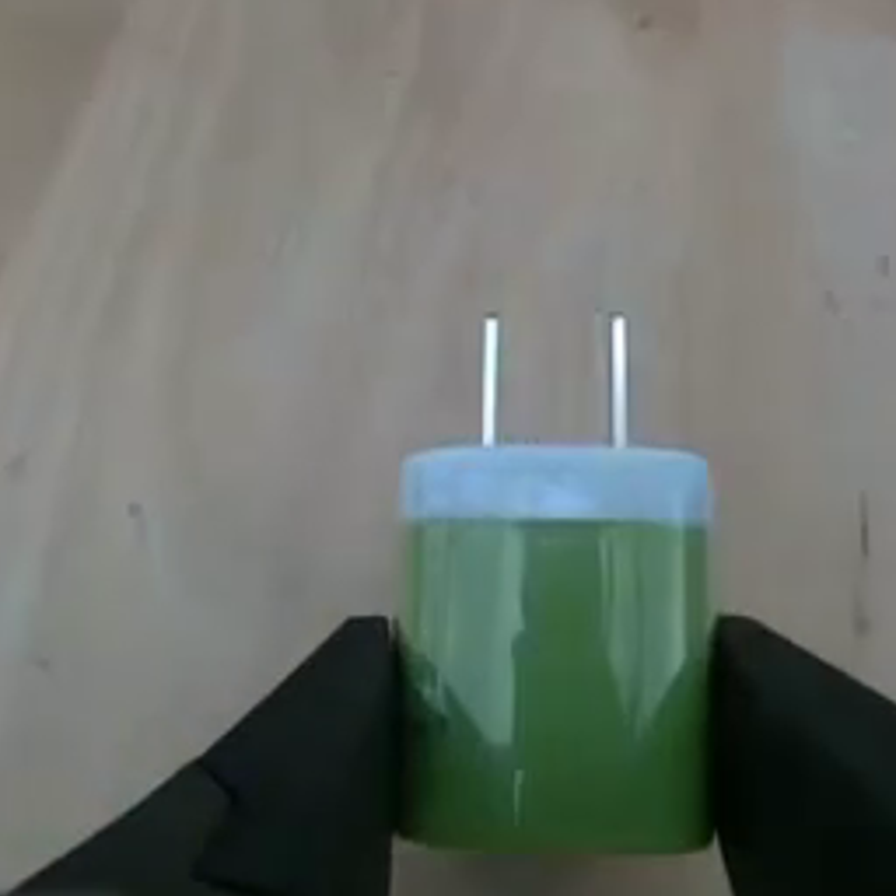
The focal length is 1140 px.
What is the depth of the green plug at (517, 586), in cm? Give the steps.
True size: about 2.5 cm
Opposite edges: (407, 586), (708, 586)
Apparent size = 708 - 407 = 301 px
Depth = focal length * true size / apparent size = 1140 * 2.5 / 301 = 9.5 cm
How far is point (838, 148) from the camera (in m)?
0.16
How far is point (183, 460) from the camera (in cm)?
12.0
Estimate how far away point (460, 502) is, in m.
0.09
